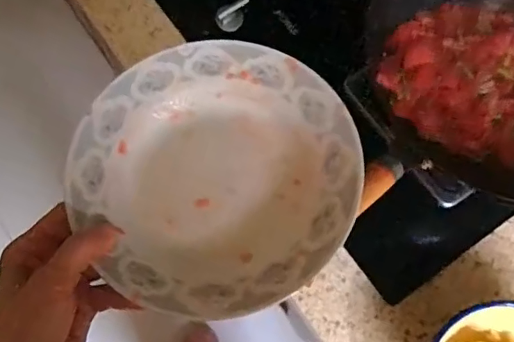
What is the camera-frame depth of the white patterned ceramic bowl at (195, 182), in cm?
35.2
